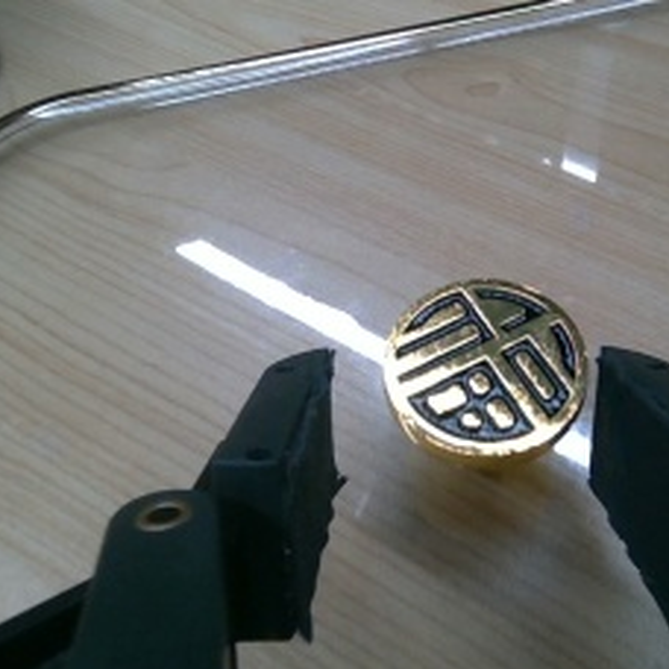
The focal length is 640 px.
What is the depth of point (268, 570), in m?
0.07
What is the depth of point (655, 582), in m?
0.08
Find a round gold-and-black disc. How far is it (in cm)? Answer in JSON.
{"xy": [485, 365], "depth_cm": 10.3}
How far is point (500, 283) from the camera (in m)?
0.11
